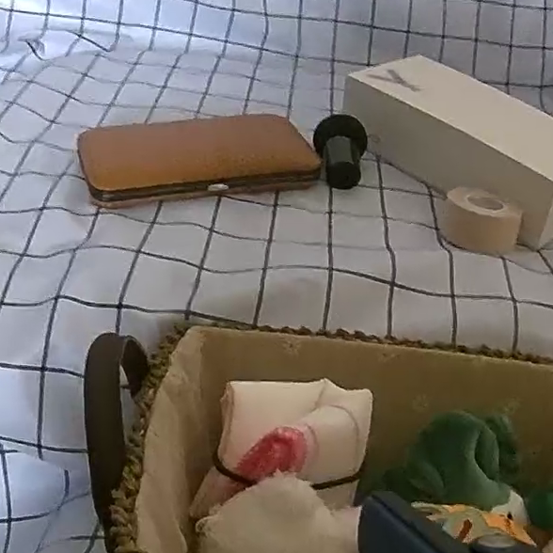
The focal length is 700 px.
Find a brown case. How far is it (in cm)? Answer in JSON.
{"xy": [199, 162], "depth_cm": 43.0}
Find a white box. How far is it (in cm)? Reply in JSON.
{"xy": [472, 146], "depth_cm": 40.7}
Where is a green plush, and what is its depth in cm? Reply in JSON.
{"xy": [449, 456], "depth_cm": 29.8}
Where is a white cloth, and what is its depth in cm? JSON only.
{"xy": [337, 436], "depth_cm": 29.2}
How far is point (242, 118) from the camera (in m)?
0.47
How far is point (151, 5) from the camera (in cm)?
60.0
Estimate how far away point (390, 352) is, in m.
0.33
